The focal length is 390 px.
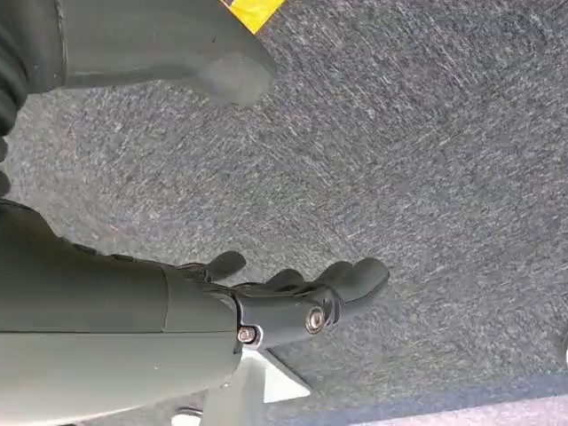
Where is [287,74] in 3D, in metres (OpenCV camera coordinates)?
(0.007, -0.242, 0.670)

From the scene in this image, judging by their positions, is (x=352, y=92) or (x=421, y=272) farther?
(x=421, y=272)

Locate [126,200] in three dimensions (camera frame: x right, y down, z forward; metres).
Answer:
(-0.389, -0.032, 0.944)

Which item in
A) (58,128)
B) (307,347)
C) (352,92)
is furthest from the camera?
(307,347)

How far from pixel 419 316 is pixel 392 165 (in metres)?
0.435

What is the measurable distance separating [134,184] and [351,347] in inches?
28.86

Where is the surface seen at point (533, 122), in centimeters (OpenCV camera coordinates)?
(40.7, -14.7, 62.4)

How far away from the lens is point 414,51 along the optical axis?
60.2 cm

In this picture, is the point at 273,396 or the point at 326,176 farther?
the point at 273,396

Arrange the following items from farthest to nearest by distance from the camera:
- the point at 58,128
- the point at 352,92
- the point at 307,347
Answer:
the point at 307,347 → the point at 58,128 → the point at 352,92

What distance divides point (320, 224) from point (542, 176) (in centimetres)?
42.3

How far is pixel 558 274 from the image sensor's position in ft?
2.581

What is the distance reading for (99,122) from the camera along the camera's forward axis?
82.6cm

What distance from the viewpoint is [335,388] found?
4.058 ft

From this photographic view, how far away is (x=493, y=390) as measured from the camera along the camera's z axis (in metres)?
1.059

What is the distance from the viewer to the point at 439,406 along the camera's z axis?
1169 millimetres

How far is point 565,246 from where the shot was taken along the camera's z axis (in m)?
0.745

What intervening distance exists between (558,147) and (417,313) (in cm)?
49.1

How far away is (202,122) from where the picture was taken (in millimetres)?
765

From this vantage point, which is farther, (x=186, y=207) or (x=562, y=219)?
(x=186, y=207)

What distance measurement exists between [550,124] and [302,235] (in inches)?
20.02

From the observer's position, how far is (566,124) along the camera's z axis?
0.616m

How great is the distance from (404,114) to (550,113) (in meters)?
0.225
